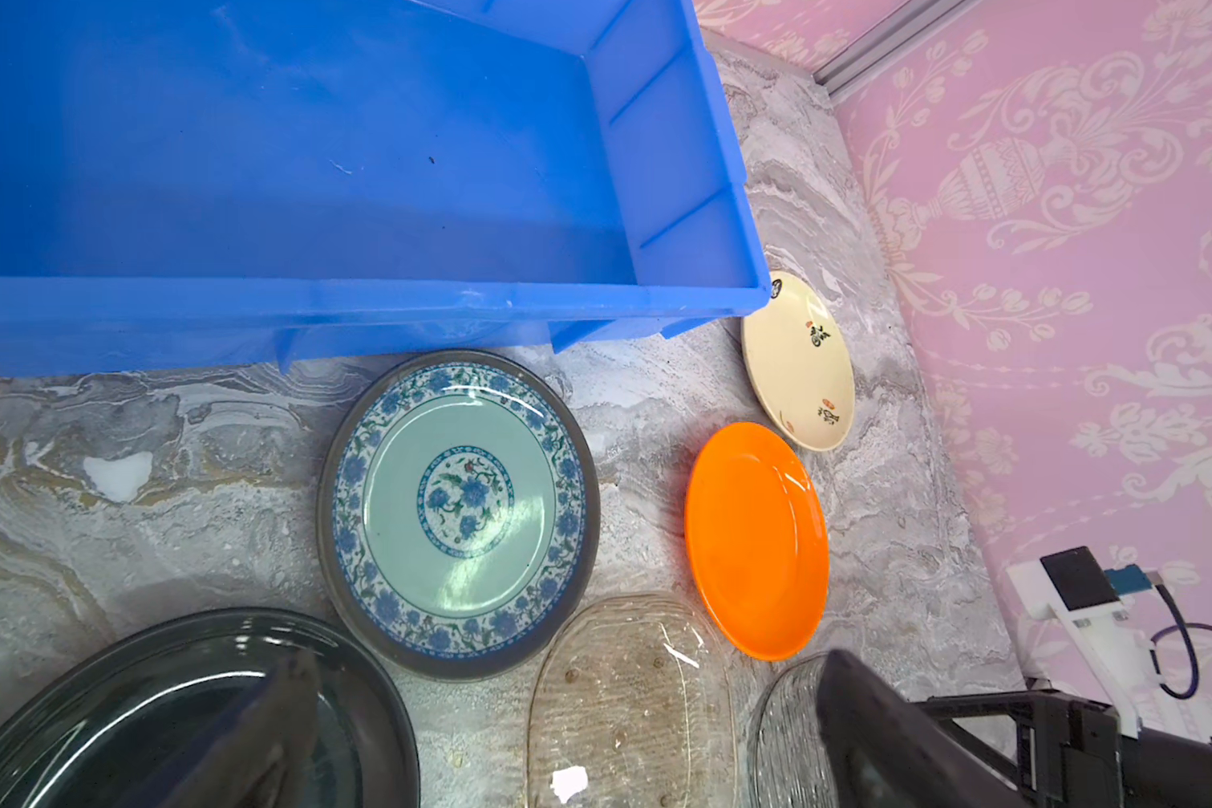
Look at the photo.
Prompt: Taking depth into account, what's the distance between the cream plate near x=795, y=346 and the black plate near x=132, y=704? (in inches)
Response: About 19.5 in, straight-line.

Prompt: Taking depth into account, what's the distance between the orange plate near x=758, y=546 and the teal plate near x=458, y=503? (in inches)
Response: About 9.3 in, straight-line.

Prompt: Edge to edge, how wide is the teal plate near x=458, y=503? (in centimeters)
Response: That'd be about 14.8 cm.

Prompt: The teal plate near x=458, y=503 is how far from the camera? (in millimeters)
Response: 280 mm.

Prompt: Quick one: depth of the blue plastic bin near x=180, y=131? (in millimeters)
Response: I'd estimate 247 mm.

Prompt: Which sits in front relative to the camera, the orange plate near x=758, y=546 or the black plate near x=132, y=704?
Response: I'd say the black plate.

